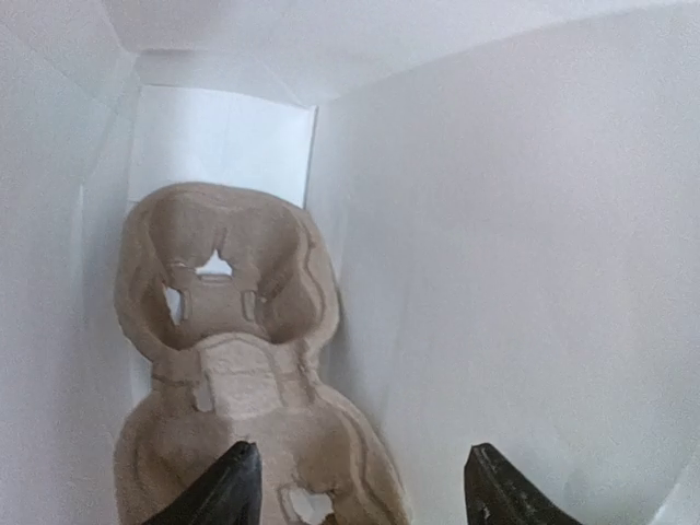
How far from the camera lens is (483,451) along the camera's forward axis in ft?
0.281

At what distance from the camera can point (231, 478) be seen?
7.5 centimetres

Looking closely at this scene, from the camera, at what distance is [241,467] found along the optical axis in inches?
3.19

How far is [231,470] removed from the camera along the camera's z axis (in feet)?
0.250
